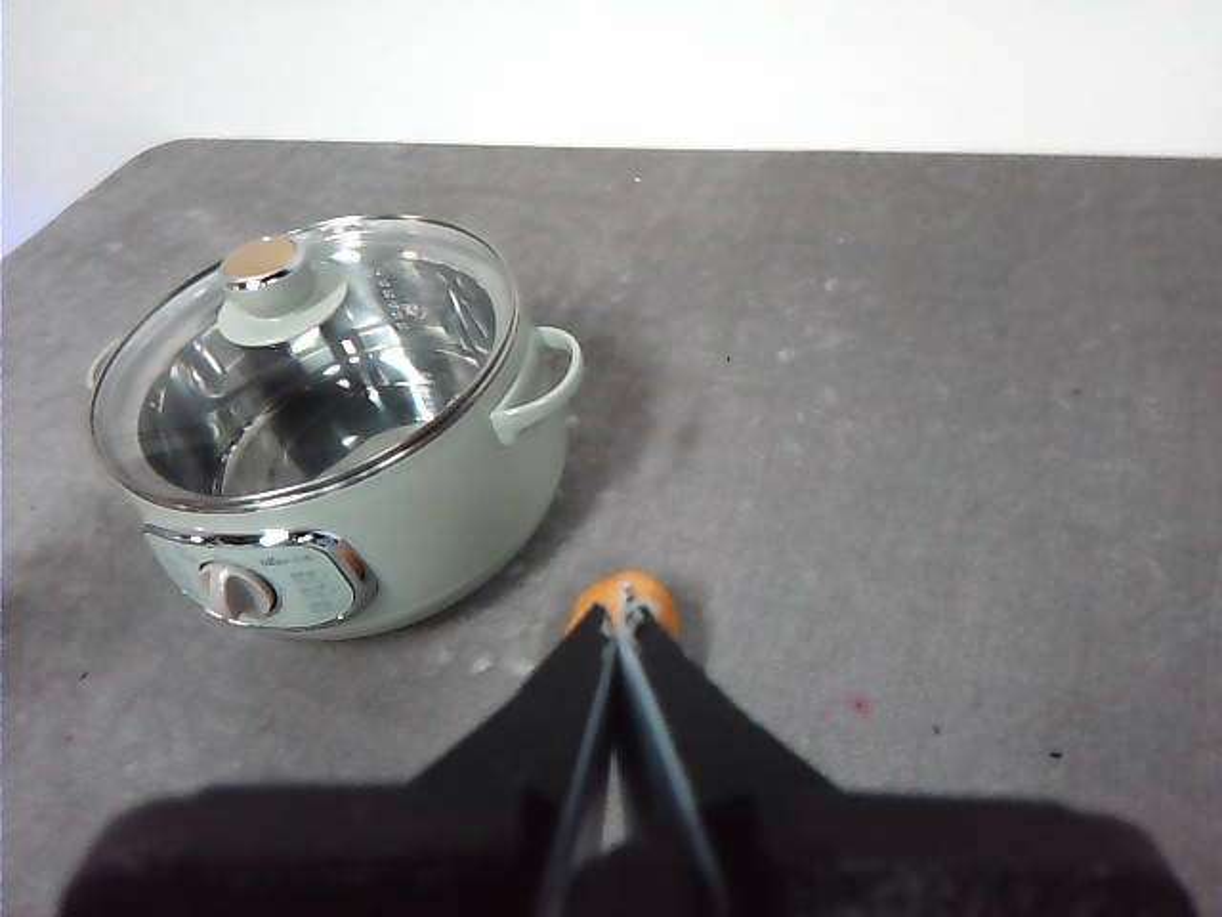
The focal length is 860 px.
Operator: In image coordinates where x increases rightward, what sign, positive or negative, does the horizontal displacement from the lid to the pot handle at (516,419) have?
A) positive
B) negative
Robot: A
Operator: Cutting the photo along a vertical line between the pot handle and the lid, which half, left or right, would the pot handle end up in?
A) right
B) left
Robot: A
